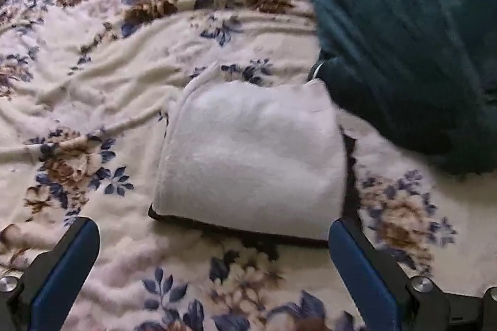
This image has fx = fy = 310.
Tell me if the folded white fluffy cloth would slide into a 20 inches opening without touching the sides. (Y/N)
Y
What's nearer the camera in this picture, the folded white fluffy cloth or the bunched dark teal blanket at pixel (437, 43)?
folded white fluffy cloth
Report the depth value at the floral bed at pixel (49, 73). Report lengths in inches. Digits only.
23.3
